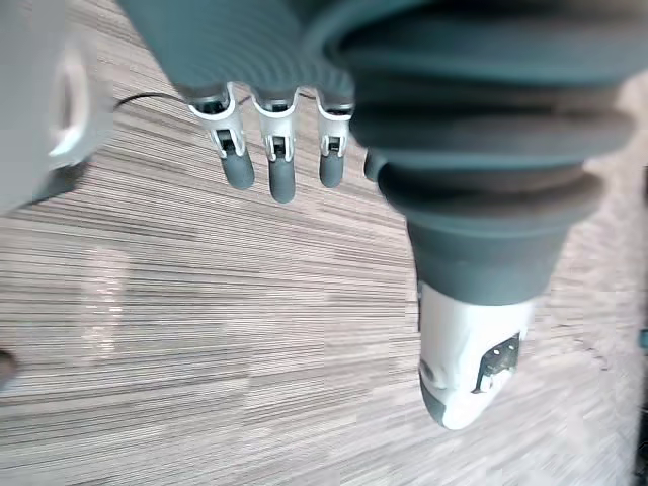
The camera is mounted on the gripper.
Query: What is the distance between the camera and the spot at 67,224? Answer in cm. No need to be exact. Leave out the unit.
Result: 49
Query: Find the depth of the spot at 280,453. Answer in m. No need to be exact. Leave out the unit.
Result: 0.72
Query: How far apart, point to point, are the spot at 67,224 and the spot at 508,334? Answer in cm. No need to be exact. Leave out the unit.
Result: 63
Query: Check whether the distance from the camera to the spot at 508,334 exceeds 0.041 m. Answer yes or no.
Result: yes
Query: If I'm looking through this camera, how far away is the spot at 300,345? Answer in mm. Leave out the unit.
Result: 740
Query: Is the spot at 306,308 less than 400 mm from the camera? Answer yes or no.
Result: no
